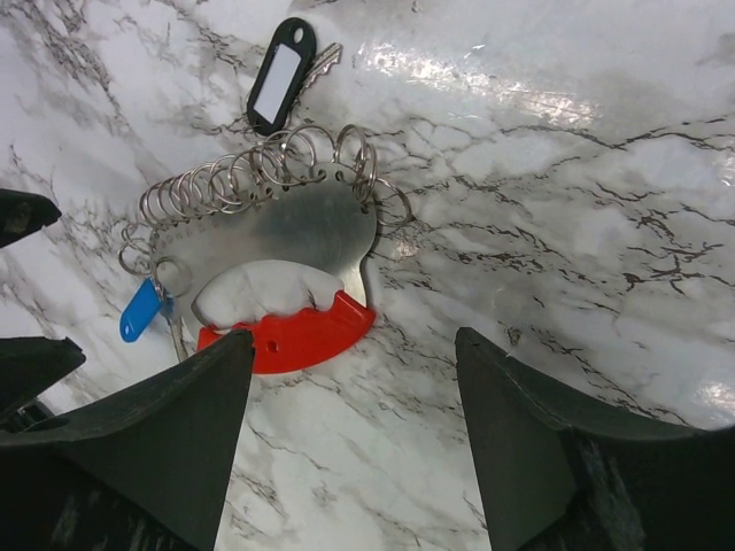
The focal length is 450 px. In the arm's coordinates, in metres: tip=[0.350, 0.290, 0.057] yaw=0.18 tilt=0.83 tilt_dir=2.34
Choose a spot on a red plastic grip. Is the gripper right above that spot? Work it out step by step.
Red plastic grip: at (289, 343)
Spot straight below the gripper: (408, 307)
Error right in the picture ~ -0.060 m
Error up in the picture ~ -0.025 m
Picture right, in the arm's axes = (cos(yaw), sin(yaw)) = (cos(0.18), sin(0.18)) = (0.984, 0.179)
Picture up, in the arm's axes = (-sin(yaw), cos(yaw)) = (-0.179, 0.984)
Move = error right * picture right + error up * picture up = -0.060 * (0.984, 0.179) + (-0.025) * (-0.179, 0.984) = (-0.055, -0.035) m
New position = tip + move = (0.350, 0.290) + (-0.055, -0.035) = (0.295, 0.255) m
Length of the move = sqrt((-0.055)**2 + (-0.035)**2) = 0.065 m
Lined up (within 0.02 m)? 0.065 >= 0.02, so no
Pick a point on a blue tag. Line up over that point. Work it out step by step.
Blue tag: at (144, 307)
Spot straight below the gripper: (408, 307)
Error right in the picture ~ -0.168 m
Error up in the picture ~ -0.019 m
Picture right, in the arm's axes = (cos(yaw), sin(yaw)) = (cos(0.18), sin(0.18)) = (0.984, 0.179)
Picture up, in the arm's axes = (-sin(yaw), cos(yaw)) = (-0.179, 0.984)
Move = error right * picture right + error up * picture up = -0.168 * (0.984, 0.179) + (-0.019) * (-0.179, 0.984) = (-0.162, -0.049) m
New position = tip + move = (0.350, 0.290) + (-0.162, -0.049) = (0.188, 0.241) m
Length of the move = sqrt((-0.162)**2 + (-0.049)**2) = 0.169 m
Lined up before the move (within 0.02 m)? 0.169 >= 0.02, so no
